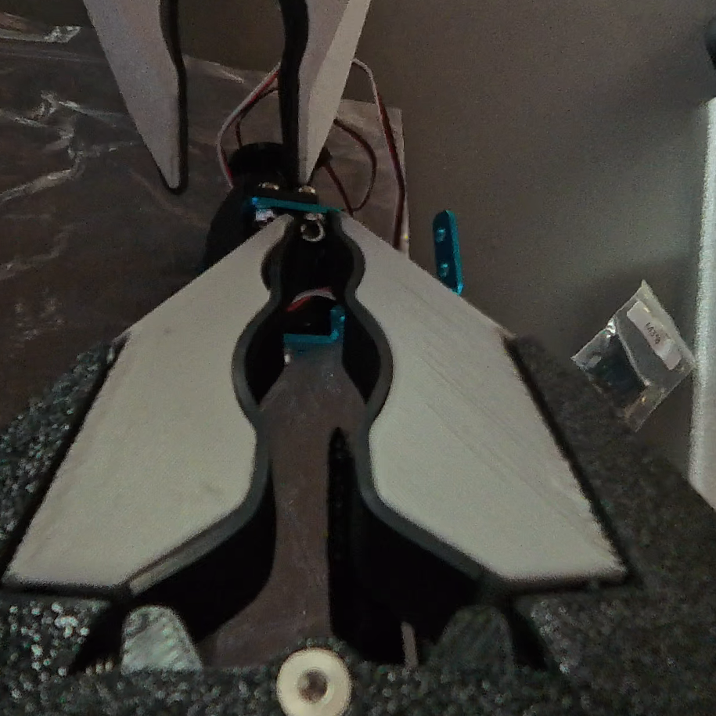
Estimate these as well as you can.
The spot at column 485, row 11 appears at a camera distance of 0.270 meters.
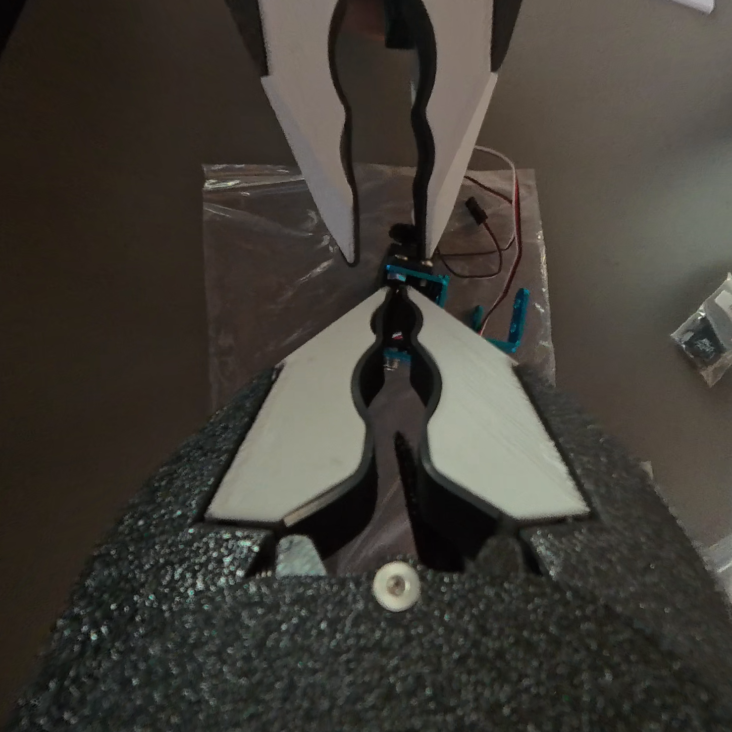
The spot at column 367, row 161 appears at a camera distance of 0.201 meters.
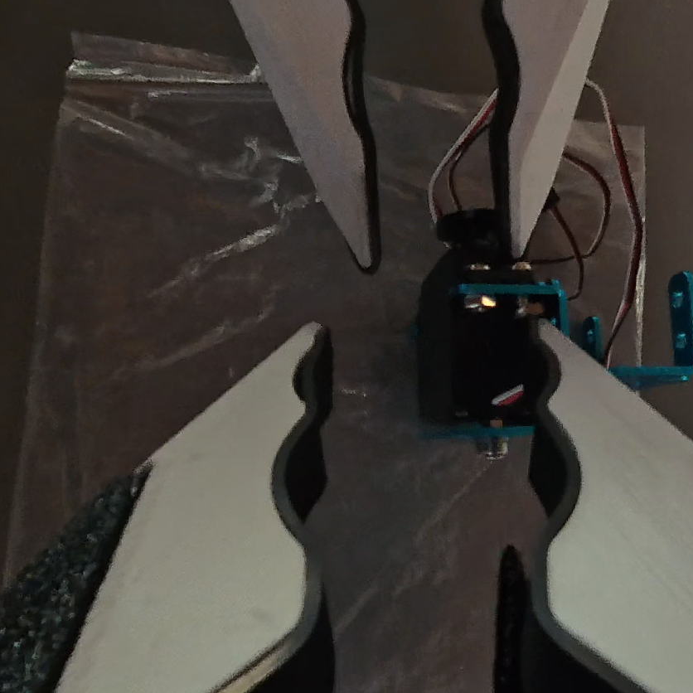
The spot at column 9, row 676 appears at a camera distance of 0.069 meters.
